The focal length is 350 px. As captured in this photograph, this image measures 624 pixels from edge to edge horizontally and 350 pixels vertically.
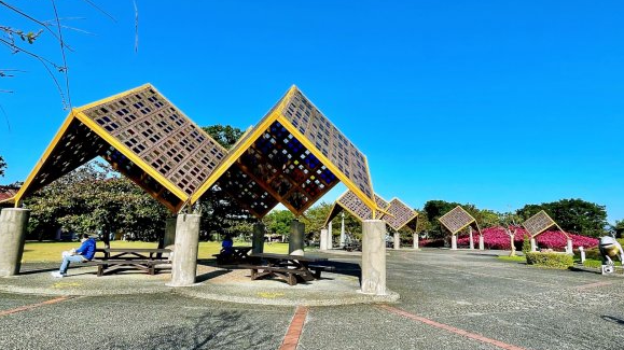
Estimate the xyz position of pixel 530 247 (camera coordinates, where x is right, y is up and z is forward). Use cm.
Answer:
(1831, -605, 2897)

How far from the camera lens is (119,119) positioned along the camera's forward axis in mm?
9439

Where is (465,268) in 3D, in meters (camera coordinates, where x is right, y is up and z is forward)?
(7.95, -4.87, 18.00)

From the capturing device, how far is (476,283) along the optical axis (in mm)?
12213

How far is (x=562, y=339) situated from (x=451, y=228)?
3911 cm

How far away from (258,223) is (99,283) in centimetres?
699

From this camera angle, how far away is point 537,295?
9911mm

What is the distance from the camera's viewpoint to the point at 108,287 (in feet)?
27.6

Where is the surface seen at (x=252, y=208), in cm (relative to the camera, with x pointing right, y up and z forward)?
(-261, -147, 1533)

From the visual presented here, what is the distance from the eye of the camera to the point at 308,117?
409 inches

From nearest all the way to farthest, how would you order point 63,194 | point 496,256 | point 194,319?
point 194,319 < point 63,194 < point 496,256

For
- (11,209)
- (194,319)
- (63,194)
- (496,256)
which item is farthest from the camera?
(496,256)

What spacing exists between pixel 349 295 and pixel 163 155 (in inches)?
244

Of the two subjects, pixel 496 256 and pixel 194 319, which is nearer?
pixel 194 319

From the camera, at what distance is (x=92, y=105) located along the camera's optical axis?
357 inches

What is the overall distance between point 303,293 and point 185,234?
3.39m

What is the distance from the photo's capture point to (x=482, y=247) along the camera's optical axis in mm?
45141

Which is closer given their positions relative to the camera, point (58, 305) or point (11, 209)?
point (58, 305)

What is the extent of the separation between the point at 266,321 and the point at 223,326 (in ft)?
2.57

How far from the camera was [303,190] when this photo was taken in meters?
13.5

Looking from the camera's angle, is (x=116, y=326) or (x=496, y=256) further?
(x=496, y=256)

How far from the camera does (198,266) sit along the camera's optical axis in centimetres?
1340

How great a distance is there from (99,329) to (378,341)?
14.0ft
